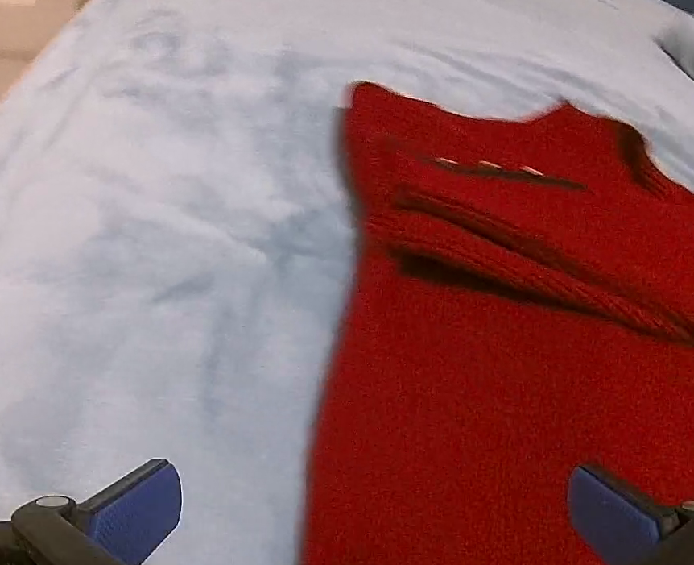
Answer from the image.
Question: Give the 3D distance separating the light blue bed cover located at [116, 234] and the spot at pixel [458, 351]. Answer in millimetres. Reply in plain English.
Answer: I get 214mm.

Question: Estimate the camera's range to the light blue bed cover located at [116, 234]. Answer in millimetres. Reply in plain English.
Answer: Roughly 346mm from the viewpoint.

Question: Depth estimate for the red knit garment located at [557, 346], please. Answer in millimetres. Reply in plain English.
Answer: About 358mm from the camera.

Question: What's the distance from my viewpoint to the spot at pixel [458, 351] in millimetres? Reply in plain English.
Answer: Depth: 338mm.

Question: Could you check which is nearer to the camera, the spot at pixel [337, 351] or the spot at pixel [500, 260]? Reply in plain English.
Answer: The closer one is the spot at pixel [337, 351].

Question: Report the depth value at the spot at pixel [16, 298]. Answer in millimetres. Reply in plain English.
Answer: It's about 302mm away.

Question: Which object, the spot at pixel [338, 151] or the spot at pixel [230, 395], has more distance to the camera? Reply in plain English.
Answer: The more distant is the spot at pixel [338, 151].

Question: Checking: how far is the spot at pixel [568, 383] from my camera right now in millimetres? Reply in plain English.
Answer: The spot at pixel [568, 383] sits about 343mm away.

